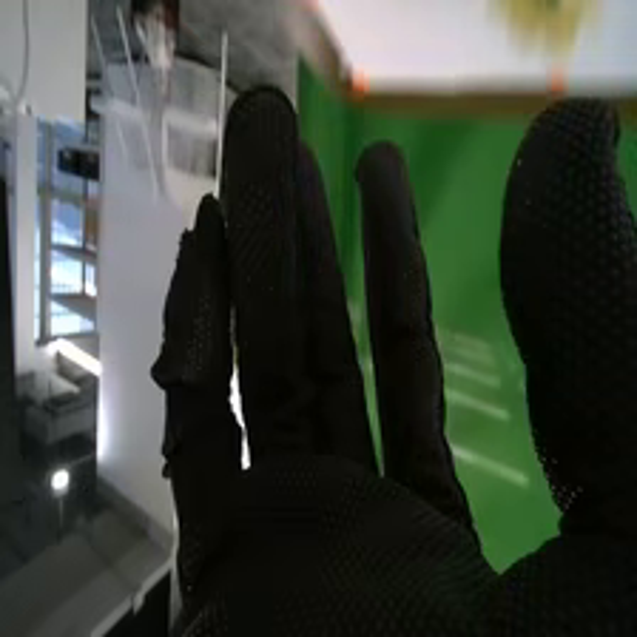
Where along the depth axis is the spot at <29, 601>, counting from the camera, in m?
2.347 m or so.
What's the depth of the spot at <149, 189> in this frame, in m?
Somewhere near 2.686 m.
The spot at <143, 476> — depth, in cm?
About 282.8 cm from the camera.
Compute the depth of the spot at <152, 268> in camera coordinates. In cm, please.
It's roughly 270.3 cm from the lens.
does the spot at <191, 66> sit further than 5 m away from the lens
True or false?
False
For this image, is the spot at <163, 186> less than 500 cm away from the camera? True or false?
True
